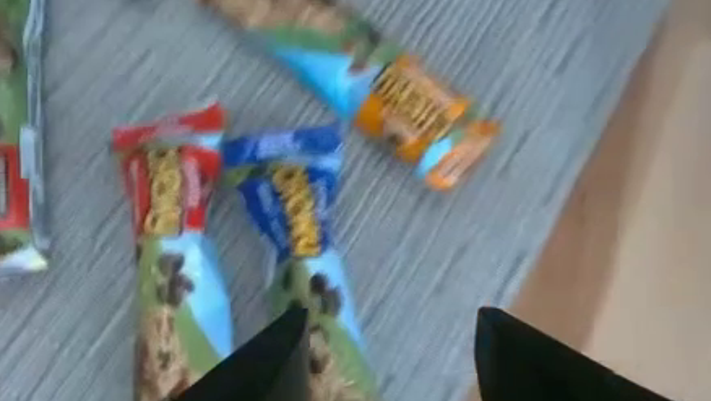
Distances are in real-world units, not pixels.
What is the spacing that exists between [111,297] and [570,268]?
169mm

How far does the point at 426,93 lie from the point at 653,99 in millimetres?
108

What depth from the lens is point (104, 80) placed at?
0.675 feet

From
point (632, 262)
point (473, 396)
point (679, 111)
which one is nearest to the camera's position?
point (473, 396)

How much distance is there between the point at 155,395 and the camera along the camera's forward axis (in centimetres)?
15.2

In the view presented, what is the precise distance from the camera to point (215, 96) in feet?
0.684

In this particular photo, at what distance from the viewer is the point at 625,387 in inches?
2.72

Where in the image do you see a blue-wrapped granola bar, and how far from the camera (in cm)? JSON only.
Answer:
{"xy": [309, 296], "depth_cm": 16.7}

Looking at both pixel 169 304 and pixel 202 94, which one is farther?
pixel 202 94

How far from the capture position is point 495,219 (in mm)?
204

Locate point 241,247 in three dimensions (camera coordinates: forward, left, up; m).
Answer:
(0.189, 0.041, -0.017)

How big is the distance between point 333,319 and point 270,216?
0.132 feet

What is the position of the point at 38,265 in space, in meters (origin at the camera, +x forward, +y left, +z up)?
(0.174, 0.108, -0.022)

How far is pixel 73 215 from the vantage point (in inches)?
7.33

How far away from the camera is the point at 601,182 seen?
216 millimetres

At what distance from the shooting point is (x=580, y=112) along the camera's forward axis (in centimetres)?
22.5

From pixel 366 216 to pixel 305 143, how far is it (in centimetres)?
3.6

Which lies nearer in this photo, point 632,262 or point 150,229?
point 150,229
